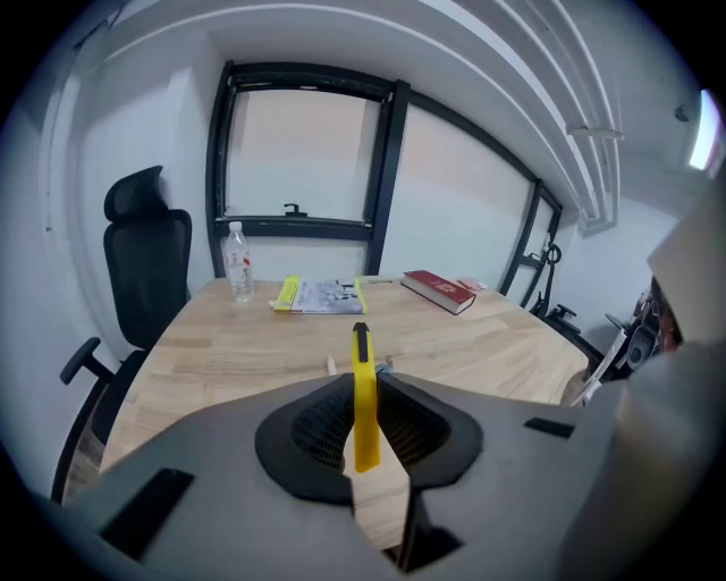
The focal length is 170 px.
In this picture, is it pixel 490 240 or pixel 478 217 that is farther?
pixel 490 240

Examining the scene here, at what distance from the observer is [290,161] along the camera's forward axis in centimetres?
72.7

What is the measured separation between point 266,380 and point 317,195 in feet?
2.958

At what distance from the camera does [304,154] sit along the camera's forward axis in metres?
0.729

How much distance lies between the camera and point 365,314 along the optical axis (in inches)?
19.74

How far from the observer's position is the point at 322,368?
1.034ft

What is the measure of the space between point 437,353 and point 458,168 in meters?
1.247

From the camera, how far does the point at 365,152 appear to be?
31.62 inches

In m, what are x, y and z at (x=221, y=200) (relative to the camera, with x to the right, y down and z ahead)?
(-0.730, -0.463, 0.673)

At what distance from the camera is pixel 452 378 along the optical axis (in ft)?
1.062

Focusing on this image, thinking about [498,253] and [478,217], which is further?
[498,253]

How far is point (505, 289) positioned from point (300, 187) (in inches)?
89.23

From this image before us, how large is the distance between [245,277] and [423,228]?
41.55 inches

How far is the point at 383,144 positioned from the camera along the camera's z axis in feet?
2.469

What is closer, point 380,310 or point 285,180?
point 380,310

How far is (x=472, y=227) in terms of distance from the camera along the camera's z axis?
120.1 cm

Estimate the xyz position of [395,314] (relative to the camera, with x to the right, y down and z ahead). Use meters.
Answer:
(0.099, 0.078, 0.523)

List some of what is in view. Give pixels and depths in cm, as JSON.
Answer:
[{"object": "yellow pen", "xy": [363, 390], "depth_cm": 10.2}]
